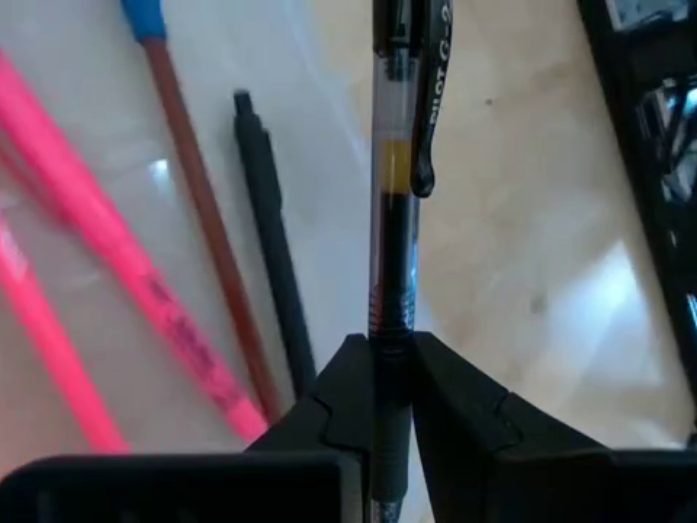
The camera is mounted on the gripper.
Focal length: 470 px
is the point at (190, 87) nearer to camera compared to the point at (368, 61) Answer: Yes
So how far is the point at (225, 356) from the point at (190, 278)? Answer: Around 2.9 centimeters
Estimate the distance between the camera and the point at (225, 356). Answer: Around 16.0 centimeters
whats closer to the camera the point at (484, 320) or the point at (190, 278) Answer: The point at (190, 278)
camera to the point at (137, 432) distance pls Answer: Around 14.1 centimeters
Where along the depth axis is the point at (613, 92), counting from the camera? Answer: Around 42.5 centimeters
